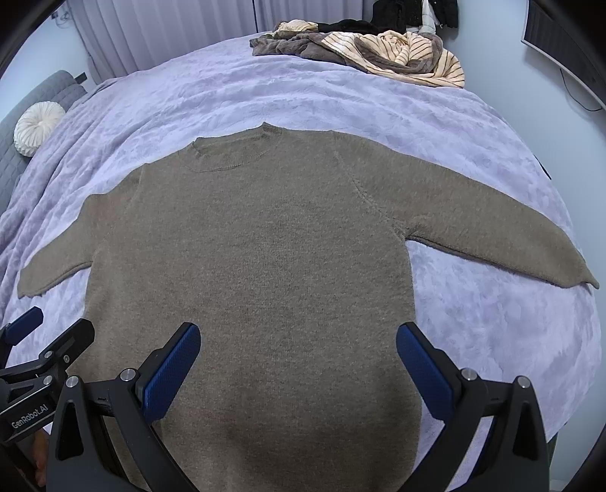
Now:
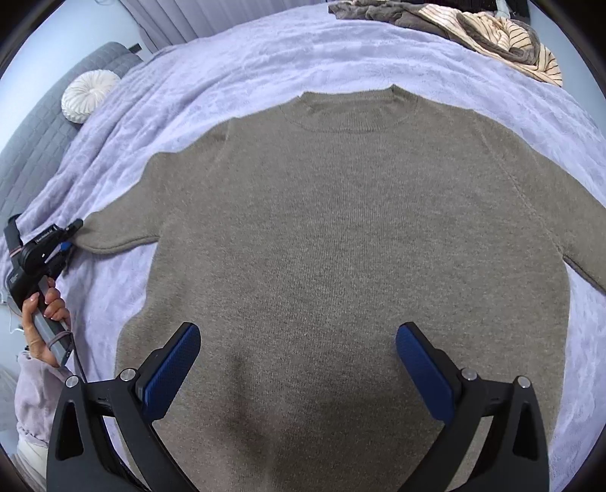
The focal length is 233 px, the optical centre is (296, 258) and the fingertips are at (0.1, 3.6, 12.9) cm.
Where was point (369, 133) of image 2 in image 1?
[235, 168]
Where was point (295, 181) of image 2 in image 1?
[178, 213]
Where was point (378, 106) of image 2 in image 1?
[248, 144]
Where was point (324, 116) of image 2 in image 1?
[206, 158]
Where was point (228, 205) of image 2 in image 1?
[136, 235]
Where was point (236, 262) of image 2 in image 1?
[137, 272]
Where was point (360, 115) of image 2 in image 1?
[232, 154]
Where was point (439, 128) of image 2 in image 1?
[294, 154]
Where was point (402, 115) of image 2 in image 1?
[265, 148]
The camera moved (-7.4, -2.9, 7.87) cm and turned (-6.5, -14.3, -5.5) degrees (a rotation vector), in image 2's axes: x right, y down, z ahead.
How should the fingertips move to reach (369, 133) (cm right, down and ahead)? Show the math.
Match in image 1: (235, 168)
Lens distortion: too large to triangulate
Estimated depth ≈ 21.4 cm
Right of the camera ≈ 7.7 cm
Down from the camera ≈ -13.3 cm
Offset = (right, down, depth) − fingertips = (7.7, -13.3, 21.4) − (0.1, 3.6, 12.9) = (7.6, -16.9, 8.5) cm
Is that point where the fingertips would close? no
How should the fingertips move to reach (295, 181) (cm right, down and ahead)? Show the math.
Match in image 1: (178, 213)
Lens distortion: too large to triangulate
Estimated depth ≈ 21.0 cm
Right of the camera ≈ -0.2 cm
Down from the camera ≈ -7.2 cm
Offset = (right, down, depth) − fingertips = (-0.2, -7.2, 21.0) − (0.1, 3.6, 12.9) = (-0.3, -10.8, 8.1) cm
Is that point where the fingertips would close? no
